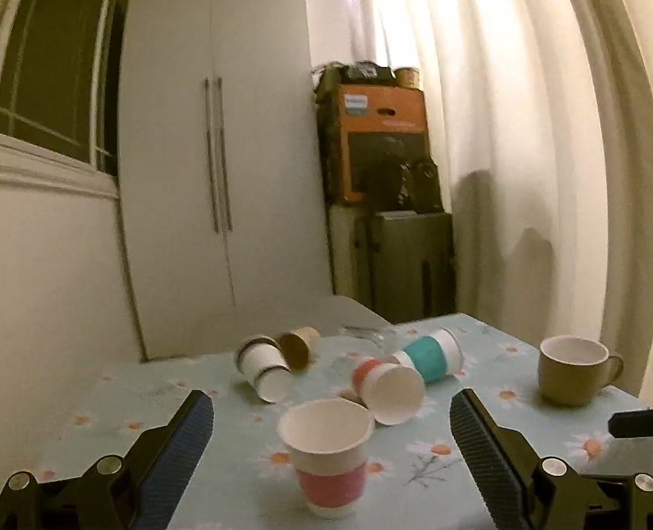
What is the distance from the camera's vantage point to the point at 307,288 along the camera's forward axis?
5.868ft

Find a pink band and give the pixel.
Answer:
(332, 487)

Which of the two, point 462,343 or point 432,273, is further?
point 432,273

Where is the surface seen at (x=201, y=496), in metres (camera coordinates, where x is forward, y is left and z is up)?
(0.279, 0.127, -0.225)

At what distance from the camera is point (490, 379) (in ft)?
1.502

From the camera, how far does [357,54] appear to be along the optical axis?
1808mm

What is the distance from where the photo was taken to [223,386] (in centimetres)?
52.3

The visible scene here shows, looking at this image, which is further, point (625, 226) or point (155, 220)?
point (155, 220)

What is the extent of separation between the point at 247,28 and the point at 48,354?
173.4 cm

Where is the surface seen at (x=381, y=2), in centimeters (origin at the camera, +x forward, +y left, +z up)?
(161.0, -29.7, 153.2)

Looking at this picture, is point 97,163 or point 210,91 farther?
point 210,91

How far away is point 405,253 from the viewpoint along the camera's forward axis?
132.4cm

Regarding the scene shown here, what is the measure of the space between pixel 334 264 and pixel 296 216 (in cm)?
30.8

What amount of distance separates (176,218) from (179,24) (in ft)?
3.545

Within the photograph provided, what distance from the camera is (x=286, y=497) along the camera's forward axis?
0.279 meters

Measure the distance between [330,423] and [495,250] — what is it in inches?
41.71

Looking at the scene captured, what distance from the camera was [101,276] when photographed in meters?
1.273

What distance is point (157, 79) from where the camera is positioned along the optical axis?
1.473 metres
